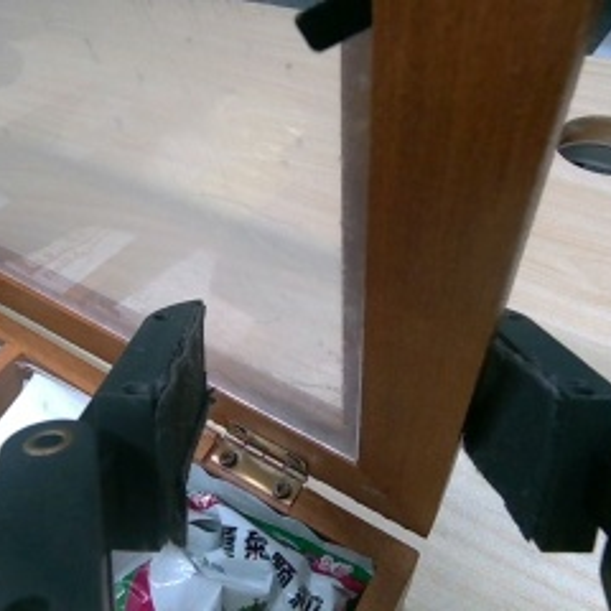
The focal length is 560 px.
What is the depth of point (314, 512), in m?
0.128
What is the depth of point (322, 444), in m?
0.118
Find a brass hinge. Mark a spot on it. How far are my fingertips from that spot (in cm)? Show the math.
Where the fingertips would meet: at (325, 337), depth ≈ 11.2 cm
Brass hinge: at (250, 459), depth ≈ 13.8 cm
Ahead = object depth - fingertip depth = 13.8 - 11.2 = 2.6 cm
Right of the fingertips ≈ -1.7 cm
Down from the fingertips ≈ 3.2 cm
Distance = √(ahead² + right² + down²) = √(2.6² + (-1.7)² + 3.2²) = 4.5 cm
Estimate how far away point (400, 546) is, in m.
0.120
